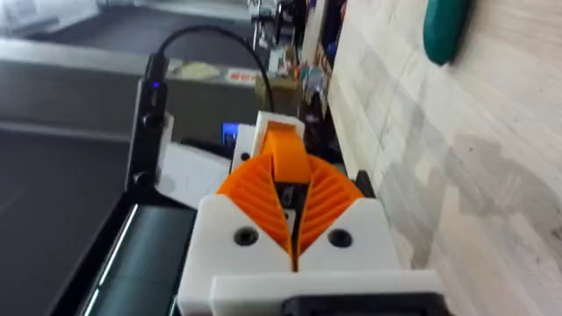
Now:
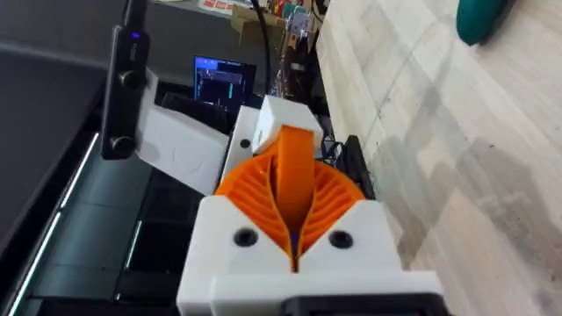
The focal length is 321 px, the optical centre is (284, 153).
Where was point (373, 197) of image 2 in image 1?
hidden
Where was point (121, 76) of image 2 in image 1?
[143, 119]
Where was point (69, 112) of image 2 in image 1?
[110, 184]
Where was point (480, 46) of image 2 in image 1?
[450, 64]
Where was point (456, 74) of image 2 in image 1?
[435, 93]
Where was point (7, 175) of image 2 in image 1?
[51, 247]
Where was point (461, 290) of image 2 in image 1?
[465, 294]
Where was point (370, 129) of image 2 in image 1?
[374, 161]
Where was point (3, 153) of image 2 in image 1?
[49, 225]
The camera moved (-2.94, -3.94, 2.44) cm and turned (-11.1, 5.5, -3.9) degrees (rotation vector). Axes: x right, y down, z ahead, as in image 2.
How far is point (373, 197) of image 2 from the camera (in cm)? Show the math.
In image 1: hidden, so can't triangulate
Depth by eye ≈ 39.5 cm
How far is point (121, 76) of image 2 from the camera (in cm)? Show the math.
In image 1: (143, 119)
Lens distortion: small
Without the rotation = (143, 119) rotated by (11.1, -5.5, 3.9) degrees = (102, 39)
Disparity in y = 39 - 76 = -37 px
Pixels from centre = 39 - 153 = -114 px
Depth = (focal length · move down - pixels from centre · move ahead) / disparity = (321 · (-3.94) - (-114) · 2.44) / (-37) = (-1264.74 - (-278.16)) / (-37) = -986.58 / (-37) = 26.7 cm
